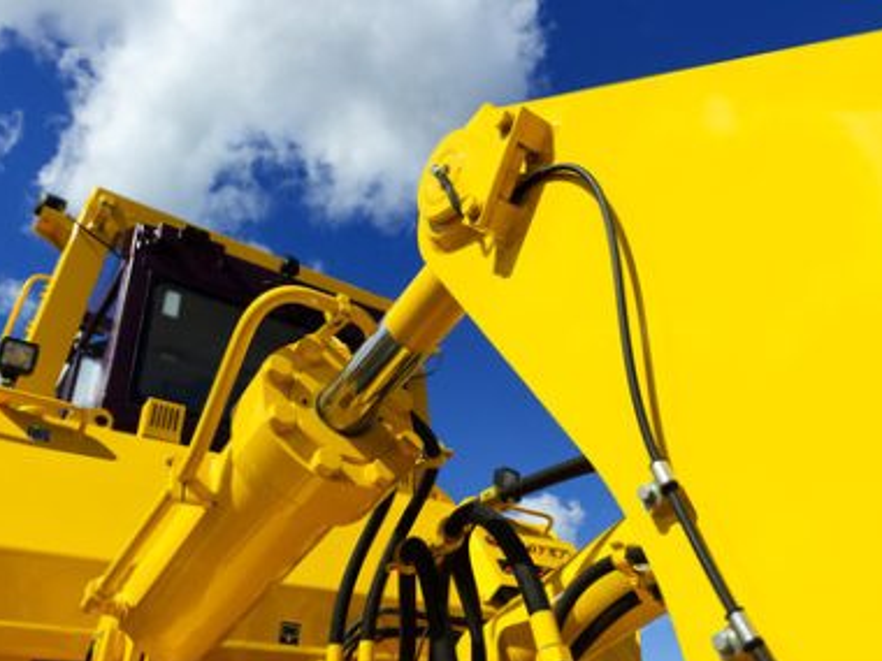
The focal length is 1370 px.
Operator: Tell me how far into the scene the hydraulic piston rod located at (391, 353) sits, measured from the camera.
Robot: Roughly 3.50 m.
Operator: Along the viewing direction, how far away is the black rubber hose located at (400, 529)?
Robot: I'd estimate 3.64 m.
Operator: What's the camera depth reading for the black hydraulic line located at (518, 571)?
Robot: Depth: 3.29 m.
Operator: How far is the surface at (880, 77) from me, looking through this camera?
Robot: Somewhere near 2.47 m.
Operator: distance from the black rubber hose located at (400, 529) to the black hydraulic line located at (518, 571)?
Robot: About 0.47 m.
